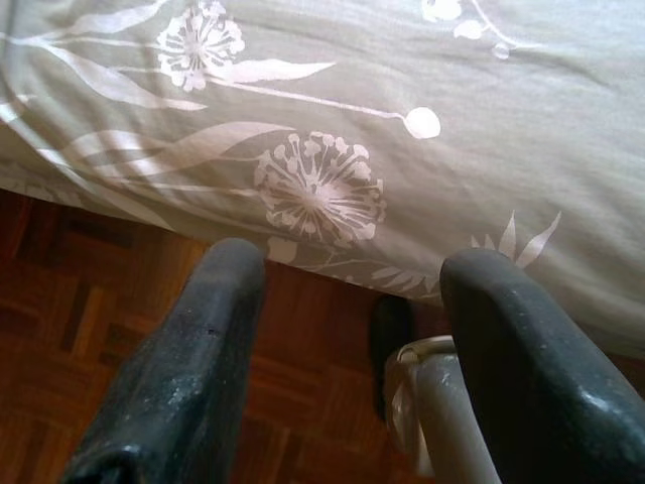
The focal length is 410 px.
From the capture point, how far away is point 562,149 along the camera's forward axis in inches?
9.01

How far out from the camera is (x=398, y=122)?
0.789 feet

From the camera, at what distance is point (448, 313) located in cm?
10.2

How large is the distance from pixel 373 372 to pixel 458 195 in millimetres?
498

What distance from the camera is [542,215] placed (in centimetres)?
23.5

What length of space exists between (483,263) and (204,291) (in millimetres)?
58

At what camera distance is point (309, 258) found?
32.6 cm

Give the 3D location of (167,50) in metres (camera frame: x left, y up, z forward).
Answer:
(0.099, 0.123, 0.258)

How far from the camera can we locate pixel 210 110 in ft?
0.839

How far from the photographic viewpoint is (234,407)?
0.230ft

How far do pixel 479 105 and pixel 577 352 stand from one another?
20.6 cm

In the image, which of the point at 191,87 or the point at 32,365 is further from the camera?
the point at 32,365

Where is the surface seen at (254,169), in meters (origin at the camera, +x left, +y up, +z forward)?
(0.043, 0.046, 0.260)

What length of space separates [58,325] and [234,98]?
2.370 ft

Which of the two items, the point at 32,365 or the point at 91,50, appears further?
the point at 32,365

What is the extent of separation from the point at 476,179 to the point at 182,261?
0.586 metres

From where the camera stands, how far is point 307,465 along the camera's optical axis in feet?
2.251

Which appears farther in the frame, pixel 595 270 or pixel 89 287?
pixel 89 287

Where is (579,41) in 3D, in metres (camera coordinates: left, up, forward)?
(-0.150, 0.116, 0.230)

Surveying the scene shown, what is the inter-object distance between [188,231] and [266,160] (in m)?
0.102

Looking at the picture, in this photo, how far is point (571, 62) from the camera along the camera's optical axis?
230 millimetres
